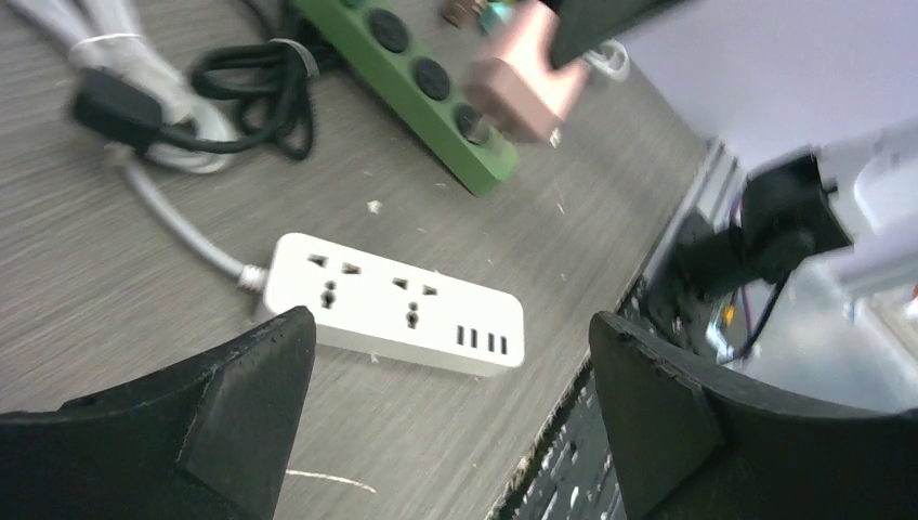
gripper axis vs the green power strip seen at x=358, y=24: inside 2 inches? no
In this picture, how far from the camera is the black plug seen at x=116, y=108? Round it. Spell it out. eight inches
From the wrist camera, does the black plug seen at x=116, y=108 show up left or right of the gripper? left
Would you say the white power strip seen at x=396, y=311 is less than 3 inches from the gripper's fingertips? no
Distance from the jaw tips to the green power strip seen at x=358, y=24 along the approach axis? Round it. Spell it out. ten inches
